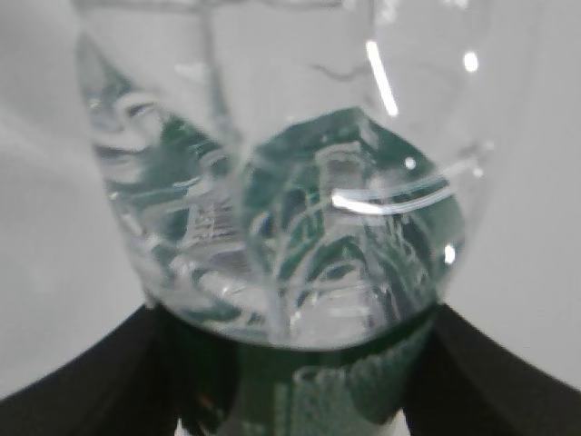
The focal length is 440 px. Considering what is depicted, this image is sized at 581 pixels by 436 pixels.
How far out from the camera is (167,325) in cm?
9.2

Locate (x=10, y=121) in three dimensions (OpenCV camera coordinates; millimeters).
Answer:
(-104, -30, 165)

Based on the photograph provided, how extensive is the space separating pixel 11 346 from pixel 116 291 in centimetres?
5.6

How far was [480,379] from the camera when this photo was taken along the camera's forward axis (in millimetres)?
72

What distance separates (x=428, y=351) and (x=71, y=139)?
17.0cm

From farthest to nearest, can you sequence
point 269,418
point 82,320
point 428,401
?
point 82,320
point 428,401
point 269,418

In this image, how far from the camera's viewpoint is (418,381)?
95mm

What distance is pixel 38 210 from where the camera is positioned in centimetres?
17.9

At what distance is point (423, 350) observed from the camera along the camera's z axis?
0.302ft

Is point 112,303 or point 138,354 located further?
point 112,303

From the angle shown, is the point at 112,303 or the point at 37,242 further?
the point at 112,303

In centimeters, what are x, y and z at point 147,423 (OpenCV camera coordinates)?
(-2.6, 4.0, 8.0)

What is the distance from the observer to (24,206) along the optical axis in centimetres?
17.3

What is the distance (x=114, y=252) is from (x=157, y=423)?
14.9 cm

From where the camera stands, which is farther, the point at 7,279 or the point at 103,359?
the point at 7,279

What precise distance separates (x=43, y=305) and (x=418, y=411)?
157 mm

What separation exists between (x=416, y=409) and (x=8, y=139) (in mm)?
162

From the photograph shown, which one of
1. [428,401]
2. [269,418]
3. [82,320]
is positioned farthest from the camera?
[82,320]

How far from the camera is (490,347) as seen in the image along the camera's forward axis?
83 millimetres

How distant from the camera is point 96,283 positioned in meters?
0.21

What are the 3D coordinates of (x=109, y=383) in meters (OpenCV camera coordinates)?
(-0.029, 0.028, 0.070)

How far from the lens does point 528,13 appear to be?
12.63 inches
